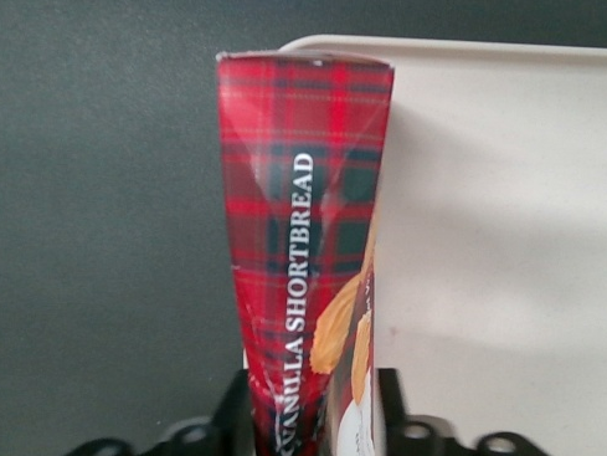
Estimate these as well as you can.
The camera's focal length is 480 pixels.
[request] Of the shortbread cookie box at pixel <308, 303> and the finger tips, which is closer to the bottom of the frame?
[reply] The finger tips are nearer the bottom of the frame than the shortbread cookie box at pixel <308, 303>.
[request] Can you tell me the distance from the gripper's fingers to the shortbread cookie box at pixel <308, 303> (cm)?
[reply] 6.5 cm away.
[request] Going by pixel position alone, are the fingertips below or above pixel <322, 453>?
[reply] In the image, the fingertips are above pixel <322, 453>.
